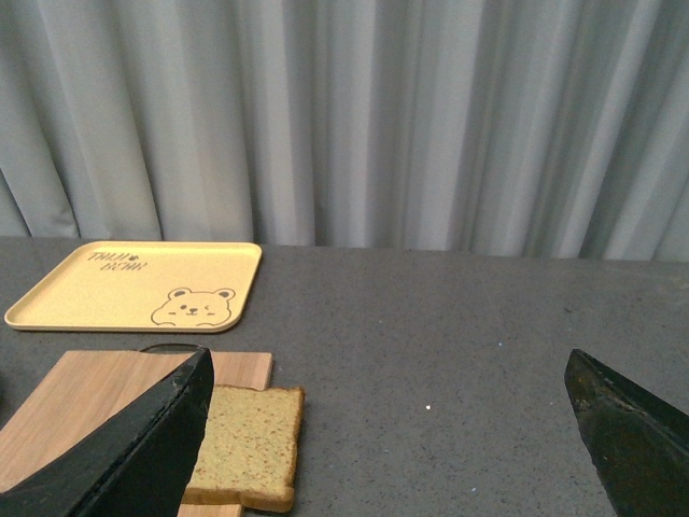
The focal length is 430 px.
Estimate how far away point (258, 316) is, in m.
0.586
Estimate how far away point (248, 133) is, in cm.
70.5
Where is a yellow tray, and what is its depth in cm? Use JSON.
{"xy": [113, 285], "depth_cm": 64.5}
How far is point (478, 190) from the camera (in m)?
0.739
